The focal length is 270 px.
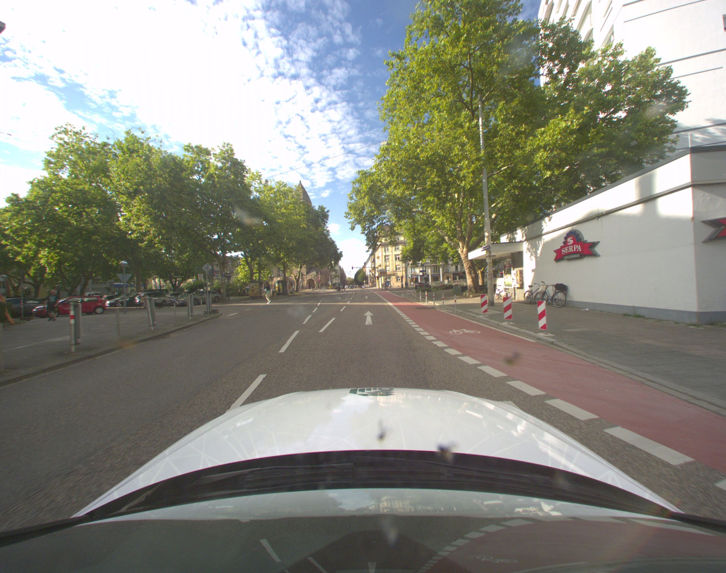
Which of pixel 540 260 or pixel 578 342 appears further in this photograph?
pixel 540 260

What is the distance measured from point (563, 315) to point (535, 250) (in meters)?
5.91

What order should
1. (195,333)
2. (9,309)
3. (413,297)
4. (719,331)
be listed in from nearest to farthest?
1. (719,331)
2. (195,333)
3. (9,309)
4. (413,297)

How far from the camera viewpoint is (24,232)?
2915cm

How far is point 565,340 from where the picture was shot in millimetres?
6596

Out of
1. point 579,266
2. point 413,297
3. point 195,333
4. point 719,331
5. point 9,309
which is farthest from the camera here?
point 413,297

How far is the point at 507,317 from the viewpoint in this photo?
9.27 m

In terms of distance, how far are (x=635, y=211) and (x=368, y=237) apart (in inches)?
870

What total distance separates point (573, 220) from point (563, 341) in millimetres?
7488

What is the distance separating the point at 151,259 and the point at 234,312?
37895mm

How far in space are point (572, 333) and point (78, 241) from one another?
43.3 metres

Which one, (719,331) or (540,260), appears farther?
(540,260)

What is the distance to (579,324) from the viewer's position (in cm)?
810

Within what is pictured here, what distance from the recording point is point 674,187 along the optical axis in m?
7.27

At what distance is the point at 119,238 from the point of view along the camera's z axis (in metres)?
32.9

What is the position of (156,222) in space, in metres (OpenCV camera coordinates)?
(-18.22, -5.30, 23.38)

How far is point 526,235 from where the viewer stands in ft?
50.4

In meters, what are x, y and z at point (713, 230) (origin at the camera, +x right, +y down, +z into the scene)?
(8.72, -1.35, 6.86)

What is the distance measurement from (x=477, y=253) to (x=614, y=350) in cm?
1350

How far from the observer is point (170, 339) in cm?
849

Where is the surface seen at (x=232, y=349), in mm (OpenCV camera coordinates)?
(-3263, 1540, 6513)

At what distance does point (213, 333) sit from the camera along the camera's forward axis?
29.9ft

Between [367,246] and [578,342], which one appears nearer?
[578,342]
